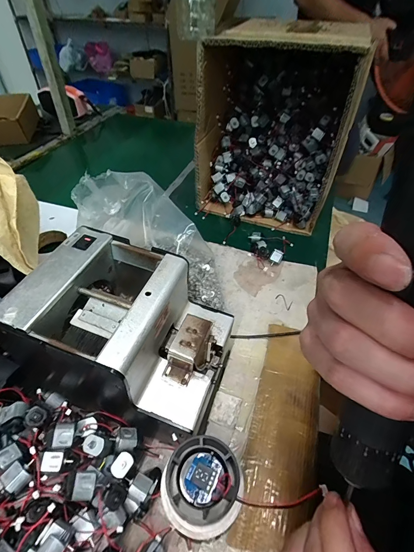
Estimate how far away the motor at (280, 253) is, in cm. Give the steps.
Edges: (288, 240), (270, 264)
Physical size ~ 5.1 cm
Size in the image = sqrt((288 - 270)**2 + (264 - 240)**2) = 30 px
Focal length ~ 290 px
Depth = focal length * physical size / size in the image = 290 * 5.1 / 30 = 49.3 cm
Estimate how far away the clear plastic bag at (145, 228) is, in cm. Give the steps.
Edges: (70, 192), (222, 290)
Physical size ~ 22.3 cm
Size in the image = sqrt((222 - 70)**2 + (290 - 192)**2) = 181 px
Depth = focal length * physical size / size in the image = 290 * 22.3 / 181 = 35.7 cm
